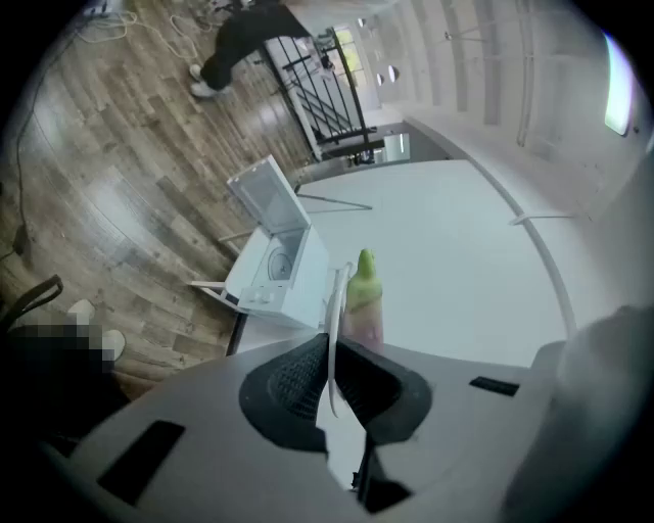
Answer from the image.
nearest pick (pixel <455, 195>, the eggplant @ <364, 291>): eggplant @ <364, 291>
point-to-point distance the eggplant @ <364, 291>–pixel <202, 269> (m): 1.040
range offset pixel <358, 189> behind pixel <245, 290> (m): 0.809
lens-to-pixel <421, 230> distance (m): 0.915
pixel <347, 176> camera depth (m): 1.622
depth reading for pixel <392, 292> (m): 0.759
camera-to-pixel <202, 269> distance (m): 0.786
